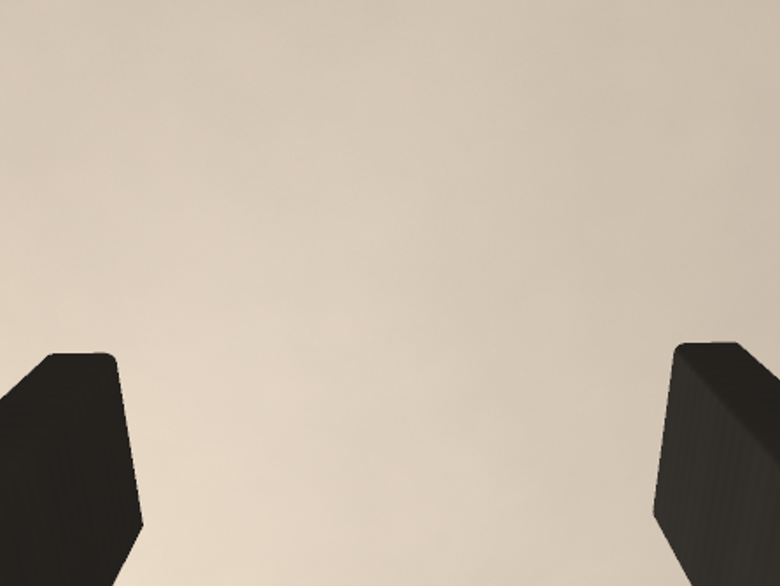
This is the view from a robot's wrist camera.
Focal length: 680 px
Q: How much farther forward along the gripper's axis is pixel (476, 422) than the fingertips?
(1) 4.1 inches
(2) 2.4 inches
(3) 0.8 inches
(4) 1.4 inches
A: 1
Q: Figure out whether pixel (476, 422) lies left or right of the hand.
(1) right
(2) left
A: 1
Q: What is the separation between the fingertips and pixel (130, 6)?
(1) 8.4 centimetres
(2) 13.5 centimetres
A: 2
